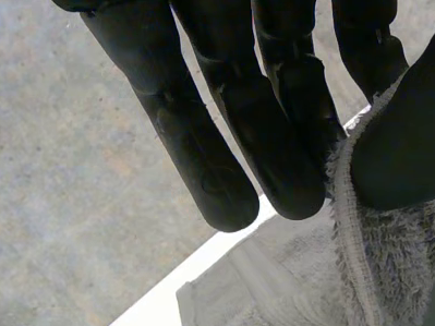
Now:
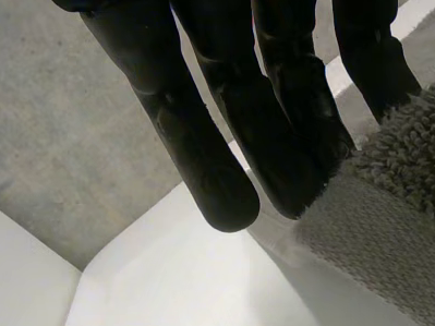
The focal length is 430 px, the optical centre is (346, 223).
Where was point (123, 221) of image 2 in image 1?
[101, 322]
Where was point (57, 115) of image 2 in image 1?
[33, 218]
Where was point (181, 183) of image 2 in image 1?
[162, 280]
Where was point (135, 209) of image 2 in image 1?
[114, 309]
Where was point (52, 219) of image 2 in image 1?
[25, 325]
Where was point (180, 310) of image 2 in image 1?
out of view
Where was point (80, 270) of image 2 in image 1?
out of view
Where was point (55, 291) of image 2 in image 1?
out of view
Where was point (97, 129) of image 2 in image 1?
[75, 229]
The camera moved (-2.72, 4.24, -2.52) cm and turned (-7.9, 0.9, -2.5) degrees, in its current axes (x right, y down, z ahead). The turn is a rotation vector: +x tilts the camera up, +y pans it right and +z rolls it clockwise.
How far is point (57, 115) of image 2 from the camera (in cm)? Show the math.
In image 1: (33, 218)
Lens distortion: small
With the camera's turn undone = (33, 218) rotated by (7.9, -0.9, 2.5) degrees = (20, 144)
Disparity in x = 20 - 57 = -37 px
Pixels from centre = 20 - 346 = -326 px
Depth = (focal length · move right - pixels from centre · move ahead) / disparity = (430 · (-2.72) - (-326) · (-2.52)) / (-37) = (-1169.6 - 821.52) / (-37) = -1991.12 / (-37) = 53.8 cm
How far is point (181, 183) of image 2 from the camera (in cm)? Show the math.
In image 1: (162, 280)
Lens distortion: small
With the camera's turn undone = (162, 280) rotated by (7.9, -0.9, 2.5) degrees = (154, 212)
Disparity in y = 212 - 183 = 29 px
Pixels from centre = 212 - 223 = -11 px
Depth = (focal length · move down - pixels from centre · move ahead) / disparity = (430 · 4.24 - (-11) · (-2.52)) / 29 = (1823.2 - 27.72) / 29 = 1795.48 / 29 = 61.9 cm
